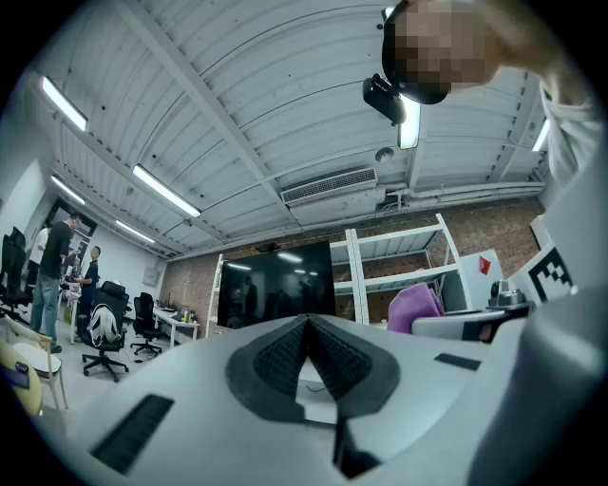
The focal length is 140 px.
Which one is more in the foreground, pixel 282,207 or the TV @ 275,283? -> TV @ 275,283
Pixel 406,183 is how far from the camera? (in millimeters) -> 1678
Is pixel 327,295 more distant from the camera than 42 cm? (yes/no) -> Yes.
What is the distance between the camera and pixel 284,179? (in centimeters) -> 193.8
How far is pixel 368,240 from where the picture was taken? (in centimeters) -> 136.5
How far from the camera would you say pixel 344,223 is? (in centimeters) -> 220.9
